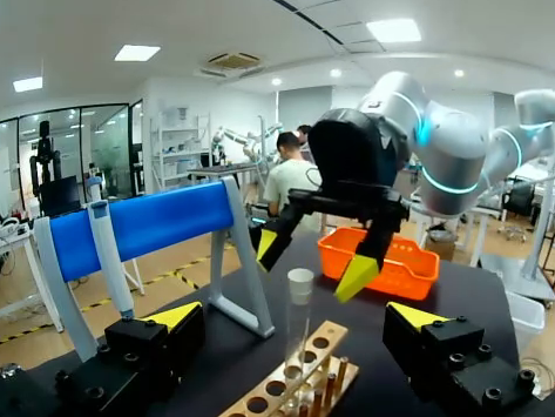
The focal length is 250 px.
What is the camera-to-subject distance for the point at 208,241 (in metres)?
2.822

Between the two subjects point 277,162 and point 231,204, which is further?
point 277,162

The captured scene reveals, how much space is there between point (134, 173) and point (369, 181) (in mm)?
6292

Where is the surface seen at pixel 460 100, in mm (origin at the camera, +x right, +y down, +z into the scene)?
(3648, -2235, 3681)

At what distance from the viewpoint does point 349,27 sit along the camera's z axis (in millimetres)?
2431

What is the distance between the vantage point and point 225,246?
8.814ft

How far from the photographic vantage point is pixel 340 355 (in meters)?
0.352

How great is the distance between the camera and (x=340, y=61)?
3.575m

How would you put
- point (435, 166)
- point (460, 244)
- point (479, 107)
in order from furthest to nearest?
point (479, 107) → point (460, 244) → point (435, 166)

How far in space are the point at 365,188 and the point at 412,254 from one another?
0.464m

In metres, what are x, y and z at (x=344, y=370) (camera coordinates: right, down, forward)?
(0.083, 0.207, 0.261)

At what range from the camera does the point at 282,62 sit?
13.241 feet

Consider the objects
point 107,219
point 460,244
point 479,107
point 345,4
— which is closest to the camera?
point 107,219

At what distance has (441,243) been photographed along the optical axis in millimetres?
1915

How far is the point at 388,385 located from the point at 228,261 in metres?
2.165

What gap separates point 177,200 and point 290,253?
1.561 feet

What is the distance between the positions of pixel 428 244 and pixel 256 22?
3.105 metres

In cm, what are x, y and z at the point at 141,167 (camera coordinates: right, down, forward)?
(-326.2, -99.2, 528.0)

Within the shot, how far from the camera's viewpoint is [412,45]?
259.2 centimetres

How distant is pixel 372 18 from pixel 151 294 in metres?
3.551

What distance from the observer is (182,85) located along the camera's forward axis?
4440 millimetres

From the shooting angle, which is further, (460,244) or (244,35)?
(244,35)

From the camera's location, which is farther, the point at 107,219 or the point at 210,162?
the point at 210,162
